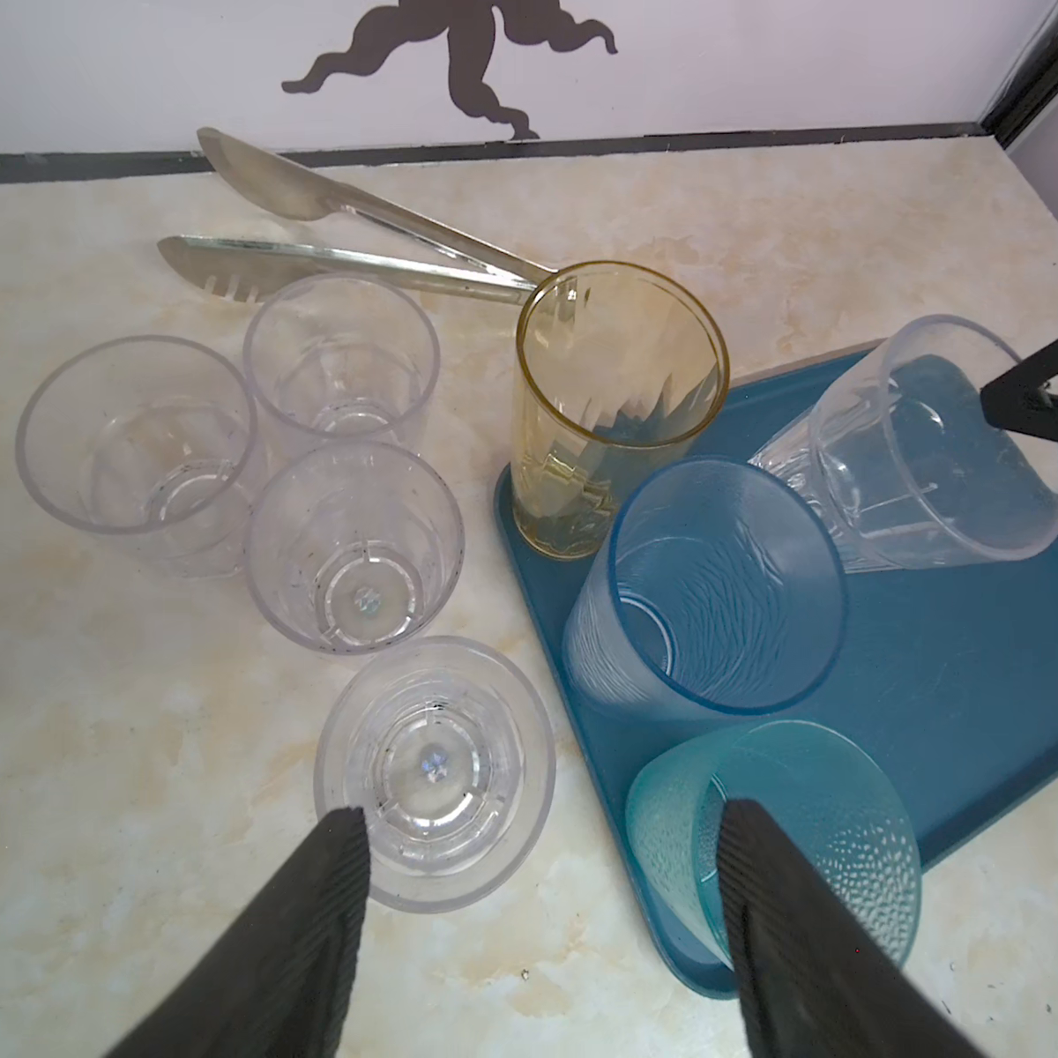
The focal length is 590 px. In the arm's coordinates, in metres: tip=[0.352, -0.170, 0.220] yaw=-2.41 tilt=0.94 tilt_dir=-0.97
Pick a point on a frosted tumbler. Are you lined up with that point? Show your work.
Frosted tumbler: pixel (791, 765)
Spot straight below the gripper: (457, 827)
Offset right in the picture ~ 0.107 m
Offset up in the picture ~ 0.018 m
Picture right, in the arm's axes = (cos(yaw), sin(yaw)) = (cos(-2.41), sin(-2.41)) = (-0.744, -0.668)
Picture up, in the arm's axes = (-sin(yaw), cos(yaw)) = (0.668, -0.744)
Move = offset right * picture right + offset up * picture up = 0.107 * (-0.744, -0.668) + 0.018 * (0.668, -0.744) = (-0.068, -0.085) m
Target = tip + move = (0.352, -0.170) + (-0.068, -0.085) = (0.284, -0.255) m
Distance to move = sqrt((-0.068)**2 + (-0.085)**2) = 0.109 m
Lined up (within 0.02 m)? 0.109 >= 0.02, so no
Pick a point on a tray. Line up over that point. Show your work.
Tray: pixel (997, 663)
Spot straight below the gripper: (457, 827)
Offset right in the picture ~ 0.326 m
Offset up in the picture ~ 0.081 m
Picture right, in the arm's axes = (cos(yaw), sin(yaw)) = (cos(-2.41), sin(-2.41)) = (-0.744, -0.668)
Picture up, in the arm's axes = (-sin(yaw), cos(yaw)) = (0.668, -0.744)
Move = offset right * picture right + offset up * picture up = 0.326 * (-0.744, -0.668) + 0.081 * (0.668, -0.744) = (-0.188, -0.278) m
Target = tip + move = (0.352, -0.170) + (-0.188, -0.278) = (0.164, -0.448) m
Distance to move = sqrt((-0.188)**2 + (-0.278)**2) = 0.336 m
Already lined up (within 0.02 m)? 0.336 >= 0.02, so no
